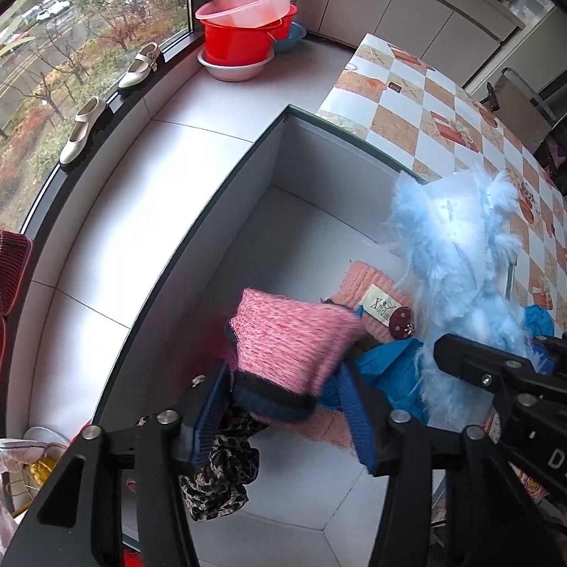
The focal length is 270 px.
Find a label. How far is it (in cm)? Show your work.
Position in the image: (372, 292)
Edge pixels: (371, 316), (387, 293)
Apparent size = √((387 - 371)² + (316 - 293)²) = 28 px
Real size ≈ 2.3 cm
Distance from the camera = focal length · real size / apparent size = 270 · 2.3 / 28 = 22.2 cm
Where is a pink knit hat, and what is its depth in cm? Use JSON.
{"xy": [294, 344], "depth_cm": 11.5}
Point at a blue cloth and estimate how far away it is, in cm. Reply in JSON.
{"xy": [390, 366], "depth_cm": 18.2}
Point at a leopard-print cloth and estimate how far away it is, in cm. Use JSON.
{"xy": [224, 475], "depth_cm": 12.1}
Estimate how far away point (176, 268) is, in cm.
11.9
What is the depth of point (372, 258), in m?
0.233
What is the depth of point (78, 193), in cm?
61.8
